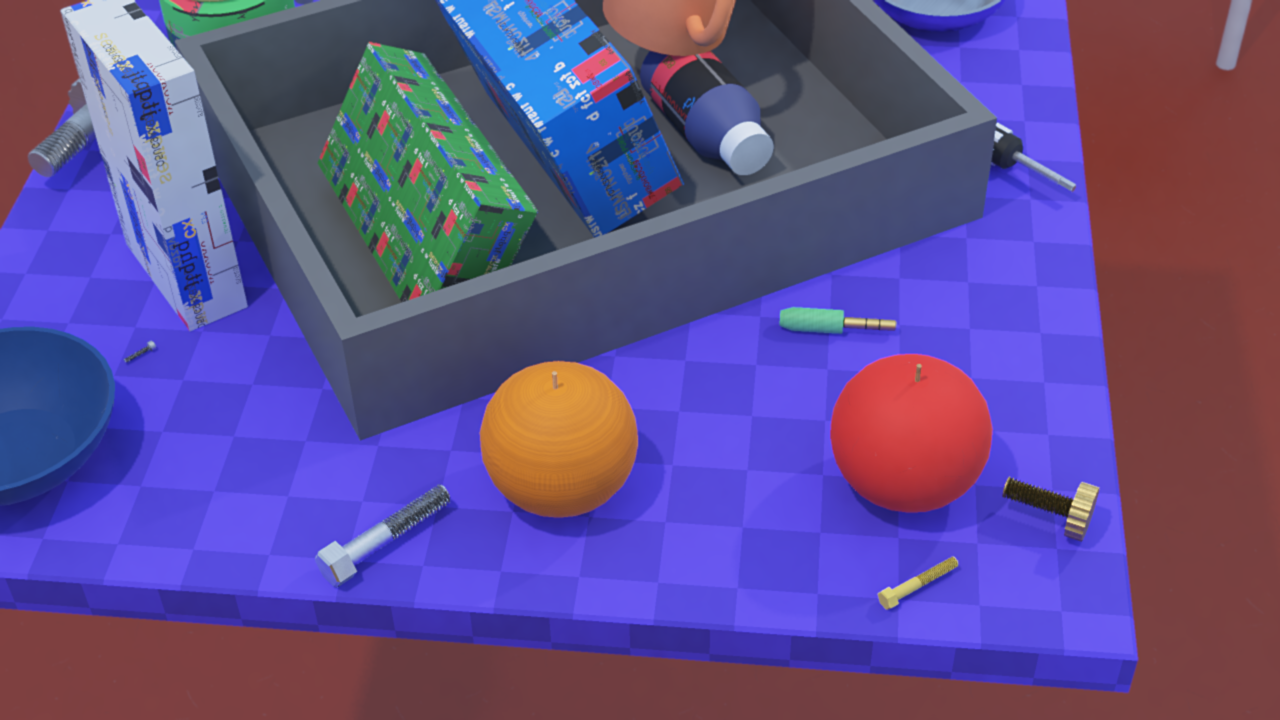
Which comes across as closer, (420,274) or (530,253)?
(420,274)

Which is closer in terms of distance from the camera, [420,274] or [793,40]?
[420,274]

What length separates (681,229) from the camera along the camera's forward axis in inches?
39.13

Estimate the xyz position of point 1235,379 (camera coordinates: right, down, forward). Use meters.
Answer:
(0.752, 0.025, 2.312)

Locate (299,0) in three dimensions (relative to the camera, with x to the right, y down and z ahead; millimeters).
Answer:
(-239, -252, 1283)

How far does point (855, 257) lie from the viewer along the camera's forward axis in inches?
42.38

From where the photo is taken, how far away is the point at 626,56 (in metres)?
1.23

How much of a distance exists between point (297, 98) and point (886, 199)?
1.279 feet

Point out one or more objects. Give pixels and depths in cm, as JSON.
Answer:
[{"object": "bolt", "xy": [378, 536], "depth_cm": 91.7}, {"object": "plug", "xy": [829, 321], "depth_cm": 102.8}]

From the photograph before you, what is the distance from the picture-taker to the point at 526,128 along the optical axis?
108.0cm

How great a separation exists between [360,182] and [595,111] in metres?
0.15

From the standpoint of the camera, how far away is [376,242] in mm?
1057

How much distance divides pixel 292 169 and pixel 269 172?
4.67 inches

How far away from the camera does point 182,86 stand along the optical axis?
946mm

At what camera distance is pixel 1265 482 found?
2.19 metres

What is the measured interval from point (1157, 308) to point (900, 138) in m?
1.47

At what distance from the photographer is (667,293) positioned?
3.351 feet

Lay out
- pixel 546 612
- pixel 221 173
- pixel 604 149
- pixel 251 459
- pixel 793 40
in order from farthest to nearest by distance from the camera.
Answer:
pixel 793 40 → pixel 221 173 → pixel 604 149 → pixel 251 459 → pixel 546 612
